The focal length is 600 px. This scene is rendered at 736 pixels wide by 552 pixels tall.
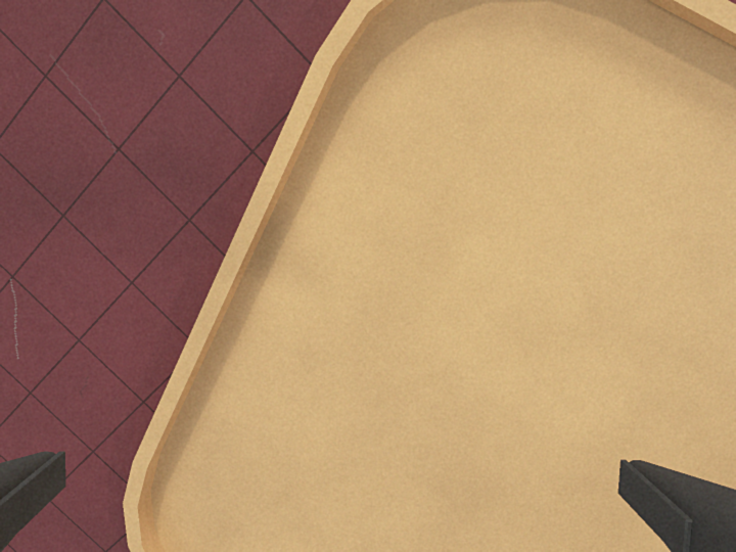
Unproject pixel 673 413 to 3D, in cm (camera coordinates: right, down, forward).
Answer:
(9.9, 4.5, 19.5)

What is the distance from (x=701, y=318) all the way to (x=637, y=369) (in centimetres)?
2.5

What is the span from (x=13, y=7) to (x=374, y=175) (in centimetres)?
13.0

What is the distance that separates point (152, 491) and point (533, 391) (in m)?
0.150

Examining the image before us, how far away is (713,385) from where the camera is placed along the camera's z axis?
0.190 metres

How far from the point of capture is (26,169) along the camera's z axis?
20.8 centimetres

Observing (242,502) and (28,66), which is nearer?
(28,66)

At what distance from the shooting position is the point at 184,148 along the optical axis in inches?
7.80

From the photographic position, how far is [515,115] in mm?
178

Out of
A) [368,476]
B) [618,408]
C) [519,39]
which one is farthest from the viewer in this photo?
[368,476]

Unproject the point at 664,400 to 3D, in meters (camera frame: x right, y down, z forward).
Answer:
(0.096, 0.040, 0.194)

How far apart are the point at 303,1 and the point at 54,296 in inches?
5.41

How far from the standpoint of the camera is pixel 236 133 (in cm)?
19.4

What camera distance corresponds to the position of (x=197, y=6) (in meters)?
0.186

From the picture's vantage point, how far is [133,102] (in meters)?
0.197

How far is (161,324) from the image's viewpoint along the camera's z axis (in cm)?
21.6
